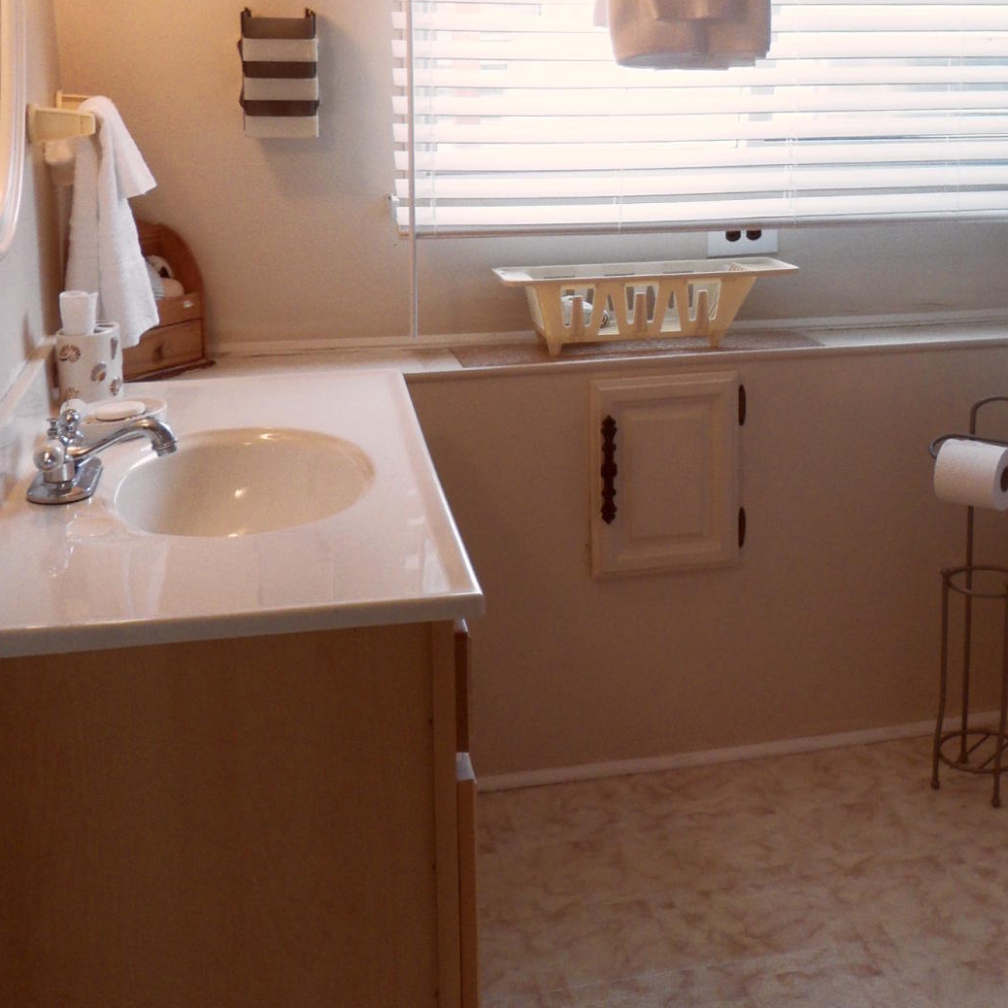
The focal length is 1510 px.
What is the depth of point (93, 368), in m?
2.28
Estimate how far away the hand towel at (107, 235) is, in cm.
236.5
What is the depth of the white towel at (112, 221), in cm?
236.5
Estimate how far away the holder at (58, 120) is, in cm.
233.5
